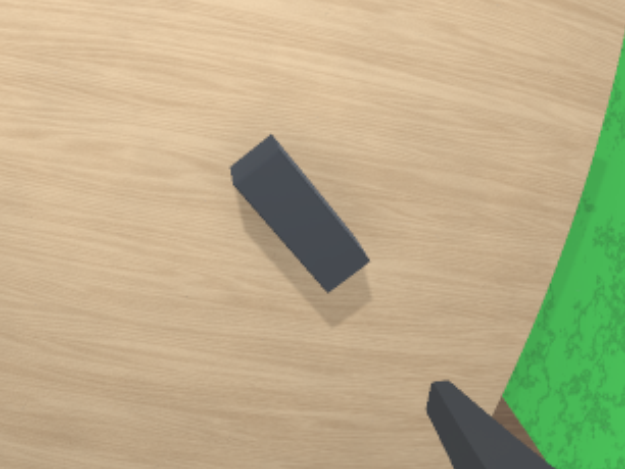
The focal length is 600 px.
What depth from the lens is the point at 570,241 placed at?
860mm

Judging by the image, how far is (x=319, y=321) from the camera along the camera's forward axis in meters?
0.446

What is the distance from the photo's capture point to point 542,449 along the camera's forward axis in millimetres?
831

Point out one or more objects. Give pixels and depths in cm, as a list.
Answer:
- block [299, 213]: 36.4 cm

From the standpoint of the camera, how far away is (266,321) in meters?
0.438

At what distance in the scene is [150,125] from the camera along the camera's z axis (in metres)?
0.368
